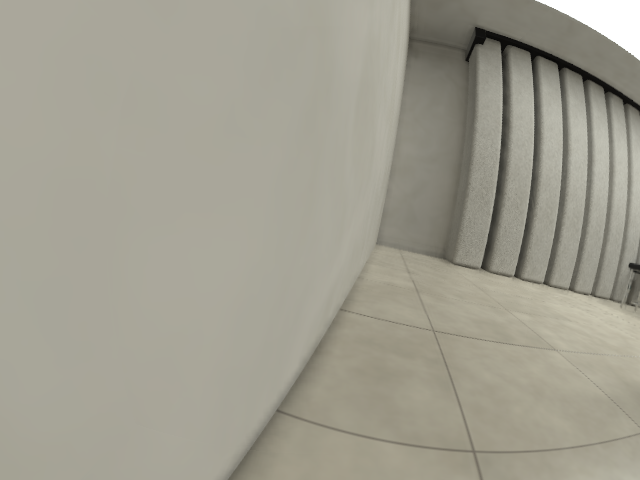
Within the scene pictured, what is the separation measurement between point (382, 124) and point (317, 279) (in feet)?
2.55

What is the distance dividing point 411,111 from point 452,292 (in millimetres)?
2663

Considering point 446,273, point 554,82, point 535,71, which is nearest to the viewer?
point 446,273

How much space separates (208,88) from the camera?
100 mm

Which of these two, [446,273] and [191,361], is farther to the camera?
[446,273]

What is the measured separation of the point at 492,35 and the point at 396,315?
3.65 m

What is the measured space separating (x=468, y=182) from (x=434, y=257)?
1007 millimetres

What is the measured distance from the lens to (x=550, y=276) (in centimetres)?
239.2

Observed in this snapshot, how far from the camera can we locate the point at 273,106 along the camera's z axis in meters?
0.16

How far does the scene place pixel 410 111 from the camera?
10.188 ft

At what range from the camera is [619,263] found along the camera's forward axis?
207.6 centimetres

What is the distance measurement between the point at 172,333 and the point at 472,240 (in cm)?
301.1

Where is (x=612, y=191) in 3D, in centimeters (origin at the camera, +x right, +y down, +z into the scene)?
(382.6, -63.4, 203.3)

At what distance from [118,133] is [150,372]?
0.332 ft

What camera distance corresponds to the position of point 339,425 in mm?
323

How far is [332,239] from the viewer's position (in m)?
0.46

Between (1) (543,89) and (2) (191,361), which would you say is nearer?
(2) (191,361)

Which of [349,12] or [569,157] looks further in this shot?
[569,157]

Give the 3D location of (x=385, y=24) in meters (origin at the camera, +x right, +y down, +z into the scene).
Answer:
(0.179, -0.590, 0.568)

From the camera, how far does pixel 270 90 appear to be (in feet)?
0.49

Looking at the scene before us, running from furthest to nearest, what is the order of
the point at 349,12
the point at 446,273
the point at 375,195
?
the point at 446,273 > the point at 375,195 > the point at 349,12

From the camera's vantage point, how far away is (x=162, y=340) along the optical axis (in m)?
0.11

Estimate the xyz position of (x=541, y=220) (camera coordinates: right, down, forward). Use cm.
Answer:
(250.2, -22.0, 236.3)
